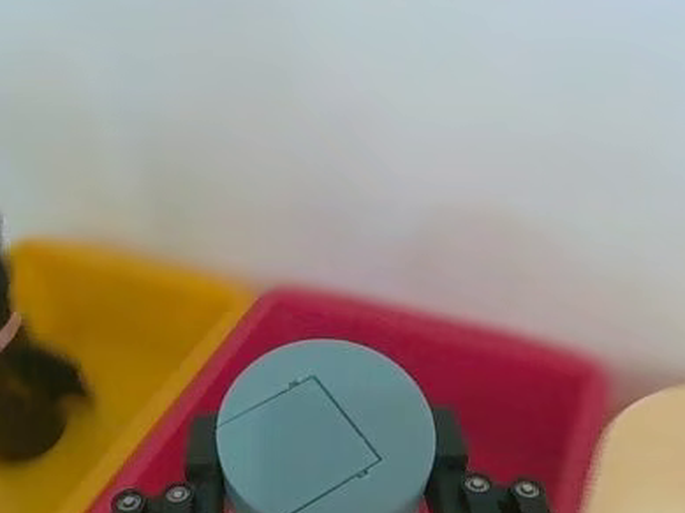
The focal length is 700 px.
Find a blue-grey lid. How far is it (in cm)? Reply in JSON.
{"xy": [324, 423], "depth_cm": 16.1}
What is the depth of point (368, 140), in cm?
32.4
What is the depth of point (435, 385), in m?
0.362
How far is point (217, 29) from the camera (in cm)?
32.8
